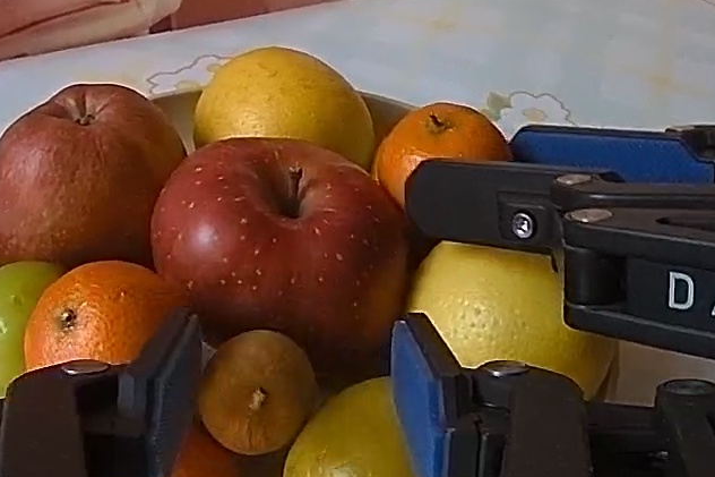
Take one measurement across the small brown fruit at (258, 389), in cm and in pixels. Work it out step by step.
Physical span: about 2.9 cm
Endpoints: (220, 443), (293, 342)
Span in the image = sqrt((293 - 220)^2 + (443 - 342)^2) = 125 px
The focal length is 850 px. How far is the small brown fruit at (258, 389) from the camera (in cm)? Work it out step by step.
Depth = focal length * physical span / span in the image = 850 * 2.9 / 125 = 19.7 cm
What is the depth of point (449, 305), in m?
0.198
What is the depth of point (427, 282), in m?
0.208
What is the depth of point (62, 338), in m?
0.176
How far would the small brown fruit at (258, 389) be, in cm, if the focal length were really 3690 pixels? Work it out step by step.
Depth = focal length * physical span / span in the image = 3690 * 2.9 / 125 = 85.6 cm
